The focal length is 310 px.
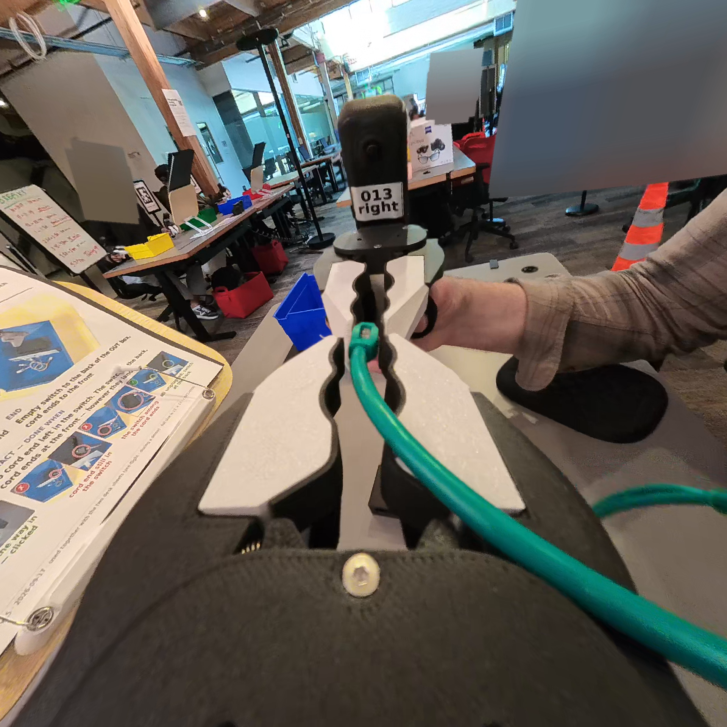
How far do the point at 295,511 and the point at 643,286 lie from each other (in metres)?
0.42

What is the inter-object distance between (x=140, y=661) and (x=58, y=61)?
813.9 centimetres

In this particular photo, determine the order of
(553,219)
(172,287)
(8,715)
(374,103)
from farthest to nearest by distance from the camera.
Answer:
(553,219)
(172,287)
(8,715)
(374,103)

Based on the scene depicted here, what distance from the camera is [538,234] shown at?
2570 millimetres

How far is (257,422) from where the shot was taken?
0.271ft

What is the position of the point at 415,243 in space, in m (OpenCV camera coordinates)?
(0.038, -0.086, 0.219)

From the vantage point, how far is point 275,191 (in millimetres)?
3559

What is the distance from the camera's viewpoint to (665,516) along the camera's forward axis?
291mm

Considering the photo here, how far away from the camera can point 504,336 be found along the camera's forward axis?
0.32 metres

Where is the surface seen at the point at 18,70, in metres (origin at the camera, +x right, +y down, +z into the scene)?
(-5.428, -4.617, 4.802)

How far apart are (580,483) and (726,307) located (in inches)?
8.64

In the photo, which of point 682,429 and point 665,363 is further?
point 665,363

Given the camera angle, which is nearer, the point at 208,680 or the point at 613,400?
the point at 208,680

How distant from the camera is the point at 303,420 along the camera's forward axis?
8.3cm

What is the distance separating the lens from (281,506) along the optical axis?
6.4cm

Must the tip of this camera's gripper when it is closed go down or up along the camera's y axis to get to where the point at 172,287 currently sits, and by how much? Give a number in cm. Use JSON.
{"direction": "up", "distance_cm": 56.3}

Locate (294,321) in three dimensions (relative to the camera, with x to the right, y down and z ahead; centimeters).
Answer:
(-13.9, -8.5, 61.7)

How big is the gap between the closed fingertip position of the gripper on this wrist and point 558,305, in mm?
258

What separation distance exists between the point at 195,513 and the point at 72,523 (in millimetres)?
261

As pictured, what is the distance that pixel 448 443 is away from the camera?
0.08 m

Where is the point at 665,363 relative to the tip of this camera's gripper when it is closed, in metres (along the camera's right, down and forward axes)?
(1.292, 0.010, 1.163)

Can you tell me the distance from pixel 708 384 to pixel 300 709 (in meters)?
1.76

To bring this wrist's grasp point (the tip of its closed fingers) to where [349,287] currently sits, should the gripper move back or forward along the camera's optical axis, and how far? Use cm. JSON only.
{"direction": "forward", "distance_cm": 4.6}

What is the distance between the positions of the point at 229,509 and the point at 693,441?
0.48 metres

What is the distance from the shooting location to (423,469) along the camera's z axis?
6.8 centimetres

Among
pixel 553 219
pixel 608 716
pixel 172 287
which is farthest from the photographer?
pixel 553 219

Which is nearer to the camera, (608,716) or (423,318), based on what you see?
(608,716)
